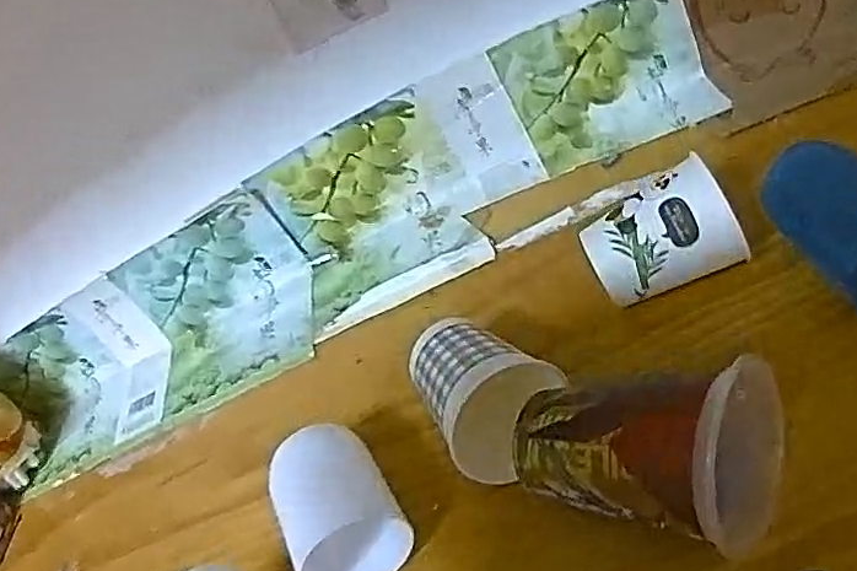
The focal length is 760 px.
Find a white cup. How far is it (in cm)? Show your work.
Position in the image: (344, 527)
Endpoints: (283, 539), (385, 481)
Size in pixels = √((385 − 283)² + (539 − 481)²) = 117 px
Physical size ≈ 6.3 cm
Depth = focal length × physical size / size in pixels = 760 × 6.3 / 117 = 40.9 cm
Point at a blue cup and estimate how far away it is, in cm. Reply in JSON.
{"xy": [842, 211], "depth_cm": 35.7}
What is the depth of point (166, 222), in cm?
57.8
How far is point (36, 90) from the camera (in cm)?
47.8
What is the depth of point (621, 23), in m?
0.520
